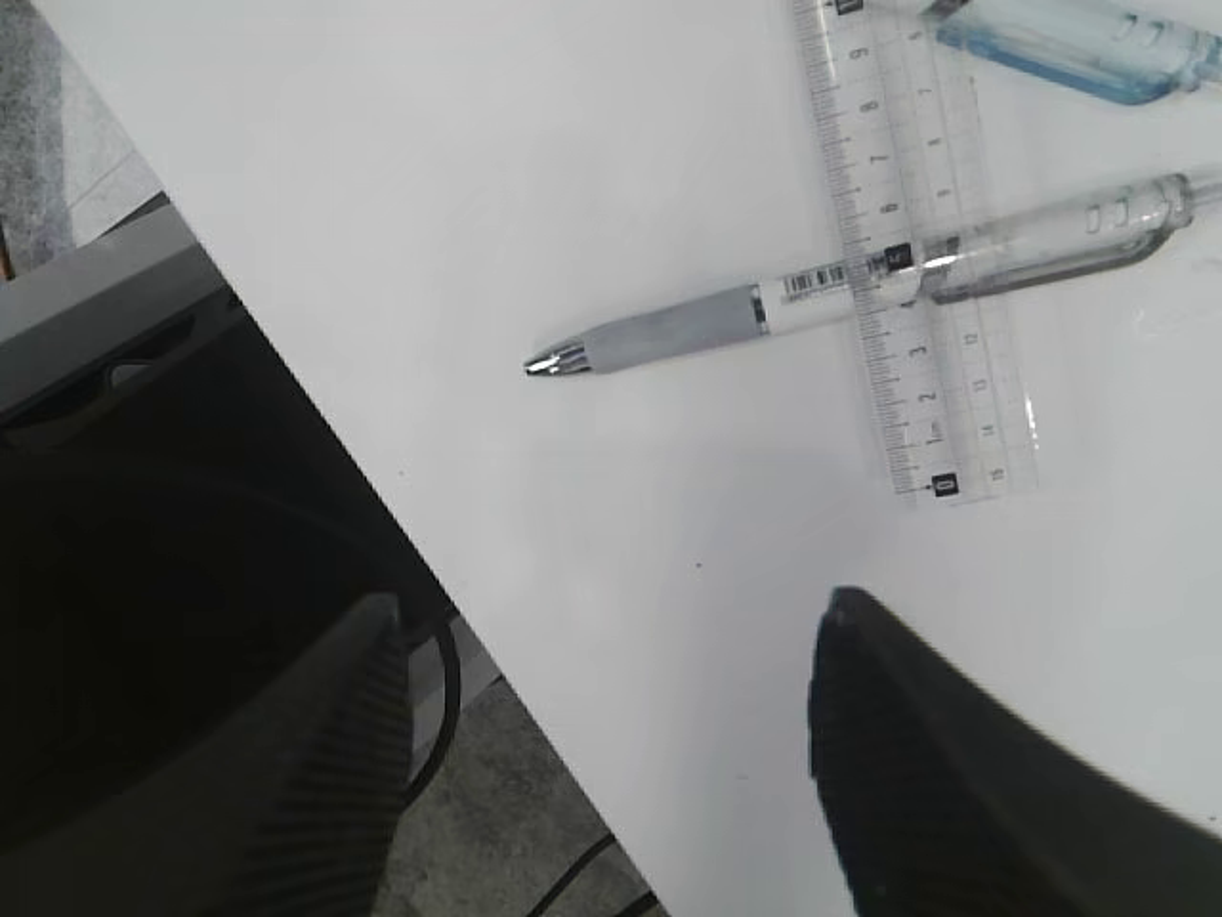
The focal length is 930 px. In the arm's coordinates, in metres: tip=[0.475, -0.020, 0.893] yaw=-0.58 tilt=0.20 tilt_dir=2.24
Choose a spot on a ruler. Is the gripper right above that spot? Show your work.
Ruler: at (892, 96)
Going straight down, the gripper lands at: (682, 377)
Gap right in the image ≈ 0.040 m
Gap up in the image ≈ 0.061 m
Image right, in the arm's axes = (cos(yaw), sin(yaw)) = (cos(-0.58), sin(-0.58)) = (0.836, -0.548)
Image up, in the arm's axes = (-sin(yaw), cos(yaw)) = (0.548, 0.836)
Move = gap right * image right + gap up * image up = 0.040 * (0.836, -0.548) + 0.061 * (0.548, 0.836) = (0.067, 0.029) m
Target = tip + move = (0.475, -0.020) + (0.067, 0.029) = (0.542, 0.009) m
Length of the move = sqrt(0.067^2 + 0.029^2) = 0.073 m
Lined up (within 0.02 m)? 0.073 >= 0.02, so no
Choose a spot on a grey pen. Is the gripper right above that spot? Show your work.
Grey pen: at (1104, 230)
Going straight down, the gripper lands at: (682, 377)
Gap right in the image ≈ 0.082 m
Gap up in the image ≈ 0.037 m
Image right, in the arm's axes = (cos(yaw), sin(yaw)) = (cos(-0.58), sin(-0.58)) = (0.836, -0.548)
Image up, in the arm's axes = (-sin(yaw), cos(yaw)) = (0.548, 0.836)
Move = gap right * image right + gap up * image up = 0.082 * (0.836, -0.548) + 0.037 * (0.548, 0.836) = (0.089, -0.014) m
Target = tip + move = (0.475, -0.020) + (0.089, -0.014) = (0.564, -0.034) m
Length of the move = sqrt(0.089^2 + (-0.014)^2) = 0.090 m
Lined up (within 0.02 m)? 0.090 >= 0.02, so no
